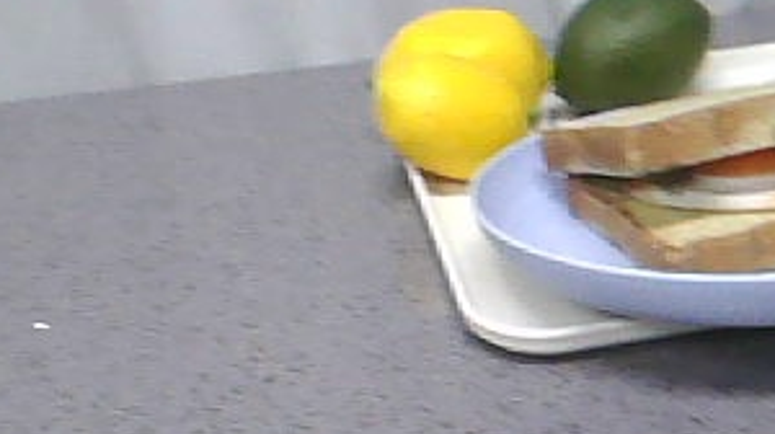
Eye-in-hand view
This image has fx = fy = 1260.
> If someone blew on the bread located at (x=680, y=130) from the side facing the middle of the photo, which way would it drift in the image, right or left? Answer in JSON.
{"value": "right"}
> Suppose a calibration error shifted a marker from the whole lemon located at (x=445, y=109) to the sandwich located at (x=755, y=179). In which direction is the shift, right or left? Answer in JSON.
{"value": "right"}
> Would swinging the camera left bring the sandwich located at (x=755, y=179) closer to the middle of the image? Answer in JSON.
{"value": "no"}
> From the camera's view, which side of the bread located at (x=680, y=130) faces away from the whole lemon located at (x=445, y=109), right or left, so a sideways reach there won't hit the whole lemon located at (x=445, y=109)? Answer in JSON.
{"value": "right"}
